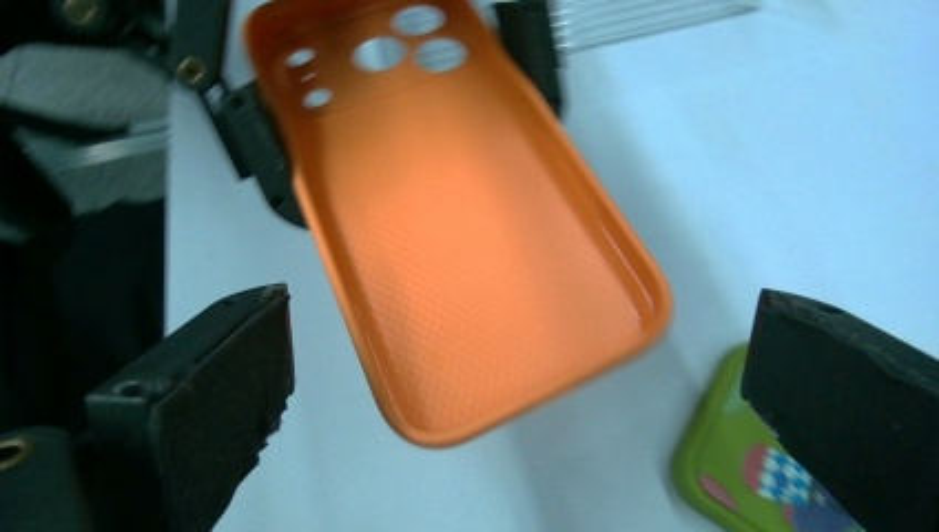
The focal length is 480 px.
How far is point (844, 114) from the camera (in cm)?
27.5
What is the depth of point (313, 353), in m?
0.219
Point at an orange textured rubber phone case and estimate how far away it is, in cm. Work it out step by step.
Location: (499, 287)
Edge pixels: (318, 244), (559, 127)
Size in pixels = sqrt((559 - 318)**2 + (244 - 127)**2) = 268 px
Actual size ~ 7.5 cm
Depth = focal length * actual size / size in pixels = 480 * 7.5 / 268 = 13.4 cm
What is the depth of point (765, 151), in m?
0.264
